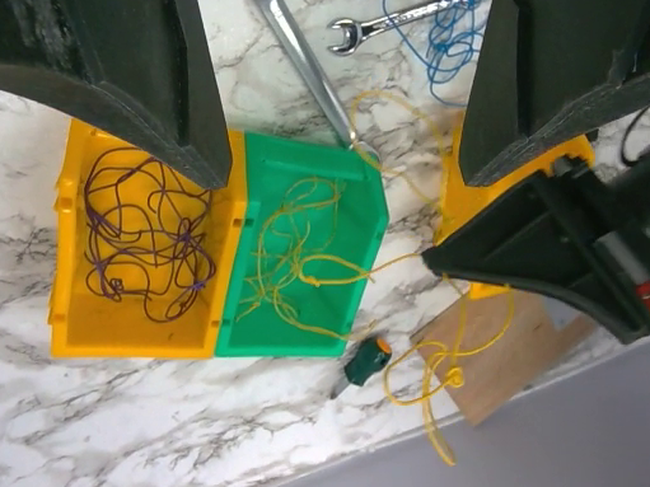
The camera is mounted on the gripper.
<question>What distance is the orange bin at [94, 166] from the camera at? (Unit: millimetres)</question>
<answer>~379 mm.</answer>
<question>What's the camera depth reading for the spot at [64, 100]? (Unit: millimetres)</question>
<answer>~81 mm.</answer>
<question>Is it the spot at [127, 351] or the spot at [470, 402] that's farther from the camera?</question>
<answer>The spot at [470, 402].</answer>
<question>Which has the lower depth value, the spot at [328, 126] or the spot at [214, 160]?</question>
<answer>The spot at [214, 160].</answer>
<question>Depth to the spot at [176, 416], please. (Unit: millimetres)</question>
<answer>~529 mm.</answer>
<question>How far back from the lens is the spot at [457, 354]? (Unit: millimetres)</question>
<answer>~622 mm.</answer>
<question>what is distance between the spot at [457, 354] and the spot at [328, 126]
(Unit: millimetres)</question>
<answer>~341 mm.</answer>
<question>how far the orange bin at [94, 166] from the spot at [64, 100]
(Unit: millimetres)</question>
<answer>~327 mm.</answer>
